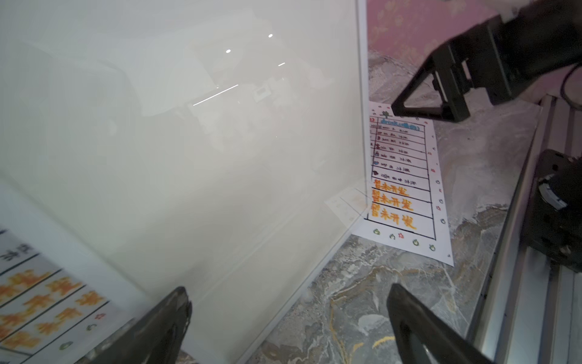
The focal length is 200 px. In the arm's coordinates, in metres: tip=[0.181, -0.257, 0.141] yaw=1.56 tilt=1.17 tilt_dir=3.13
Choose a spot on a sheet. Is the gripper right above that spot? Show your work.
Sheet: pixel (405, 221)
Spot straight below the gripper: (287, 329)
Gap right in the picture ≈ 0.153 m
Gap up in the picture ≈ 0.108 m
Picture right, in the arm's axes = (cos(yaw), sin(yaw)) = (cos(1.56), sin(1.56)) = (0.011, 1.000)
Picture up, in the arm's axes = (-sin(yaw), cos(yaw)) = (-1.000, 0.011)
Move = gap right * picture right + gap up * picture up = 0.153 * (0.011, 1.000) + 0.108 * (-1.000, 0.011) = (-0.106, 0.154) m
Goal = tip + move = (0.181, -0.257) + (-0.106, 0.154) = (0.075, -0.103) m
Length of the move = sqrt((-0.106)^2 + 0.154^2) = 0.187 m
Lined up (within 0.02 m)? 0.187 >= 0.02, so no
